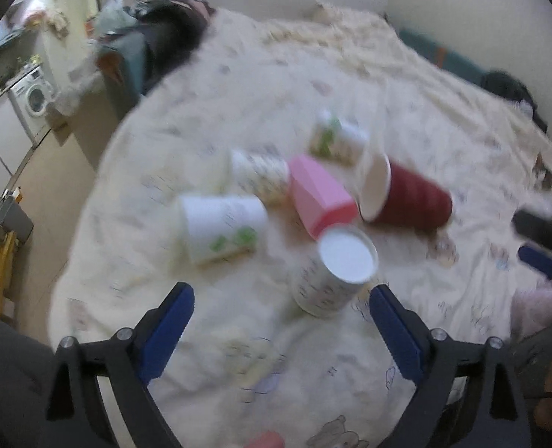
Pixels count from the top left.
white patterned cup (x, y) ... (x=334, y=273)
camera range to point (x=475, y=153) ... 15.2 inches.
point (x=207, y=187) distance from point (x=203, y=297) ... 6.5 inches.
